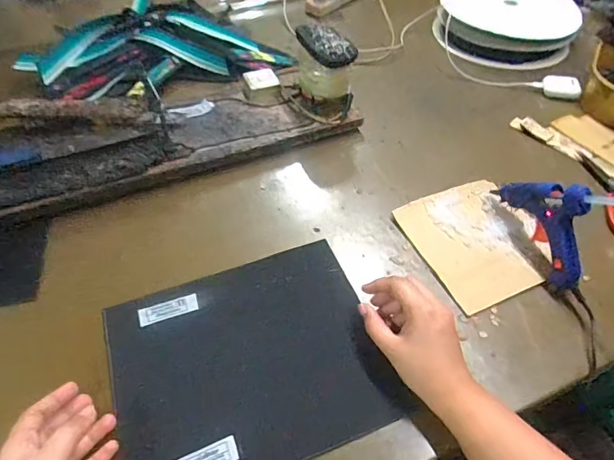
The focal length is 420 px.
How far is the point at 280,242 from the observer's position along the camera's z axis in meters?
0.521

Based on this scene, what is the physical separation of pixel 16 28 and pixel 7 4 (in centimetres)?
11.3

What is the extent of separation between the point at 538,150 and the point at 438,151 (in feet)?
0.475

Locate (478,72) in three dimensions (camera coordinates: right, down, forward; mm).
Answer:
(305, -279, 753)

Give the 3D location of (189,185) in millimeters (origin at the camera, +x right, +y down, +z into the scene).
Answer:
(-152, -57, 549)

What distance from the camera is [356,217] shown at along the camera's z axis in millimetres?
533

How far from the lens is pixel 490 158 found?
0.631m

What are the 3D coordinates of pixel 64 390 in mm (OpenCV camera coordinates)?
(-208, 137, 363)

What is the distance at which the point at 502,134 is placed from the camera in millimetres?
655

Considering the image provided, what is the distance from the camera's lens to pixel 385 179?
1.904 feet

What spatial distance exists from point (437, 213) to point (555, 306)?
0.165 m

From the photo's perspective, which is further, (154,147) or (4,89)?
(4,89)

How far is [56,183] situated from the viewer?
51.2 cm

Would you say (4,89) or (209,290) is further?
(4,89)

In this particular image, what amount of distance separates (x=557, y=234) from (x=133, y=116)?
50.9 centimetres

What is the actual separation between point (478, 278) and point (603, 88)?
0.421m

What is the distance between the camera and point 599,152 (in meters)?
0.617

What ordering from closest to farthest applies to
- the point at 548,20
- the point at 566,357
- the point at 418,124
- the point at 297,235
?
the point at 566,357 < the point at 297,235 < the point at 418,124 < the point at 548,20

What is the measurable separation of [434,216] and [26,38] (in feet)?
2.851

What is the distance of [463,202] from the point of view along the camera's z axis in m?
0.544

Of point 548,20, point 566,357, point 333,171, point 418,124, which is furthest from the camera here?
point 548,20

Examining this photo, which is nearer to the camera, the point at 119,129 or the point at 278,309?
the point at 278,309

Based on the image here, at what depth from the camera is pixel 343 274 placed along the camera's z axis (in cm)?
48.1
